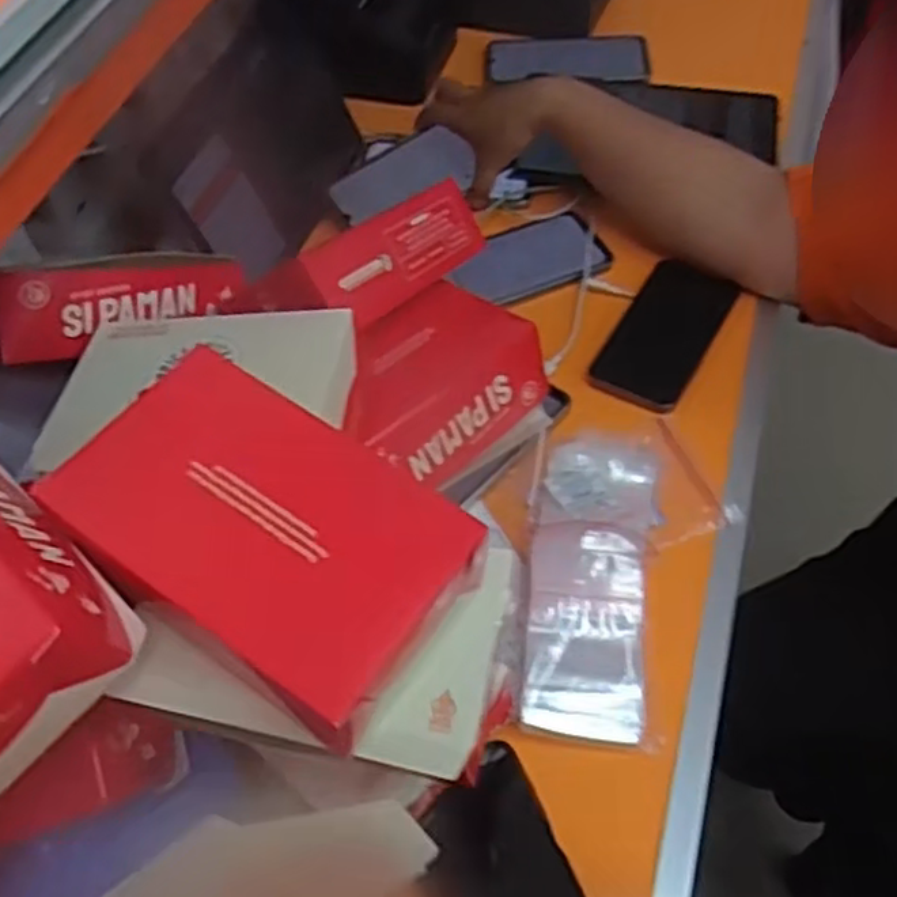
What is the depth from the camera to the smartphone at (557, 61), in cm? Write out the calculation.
Edge pixels: (485, 62), (649, 58)
Real size parallel to the image plane ≈ 17.3 cm
Size in the image = √((649 − 485)² + (62 − 58)²) = 164 px
Focal length ≈ 920 px
Distance from the camera = focal length × real size ÷ size in the image = 920 × 17.3 ÷ 164 = 97.0 cm
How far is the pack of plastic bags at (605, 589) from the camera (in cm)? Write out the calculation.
Edge pixels: (640, 440), (585, 740)
Real size parallel to the image plane ≈ 20.1 cm
Size in the image = √((640 − 585)² + (740 − 440)²) = 305 px
Distance from the camera = focal length × real size ÷ size in the image = 920 × 20.1 ÷ 305 = 60.6 cm
